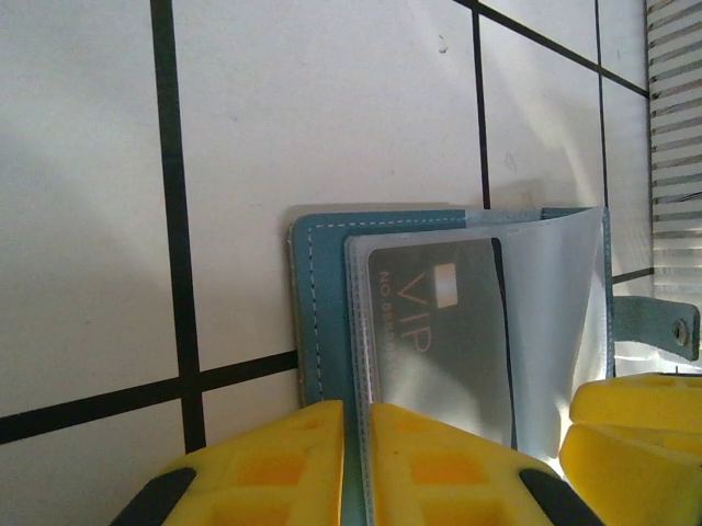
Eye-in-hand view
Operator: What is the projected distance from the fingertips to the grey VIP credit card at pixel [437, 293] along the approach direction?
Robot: About 2.7 cm
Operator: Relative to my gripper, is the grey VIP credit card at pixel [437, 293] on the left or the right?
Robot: Right
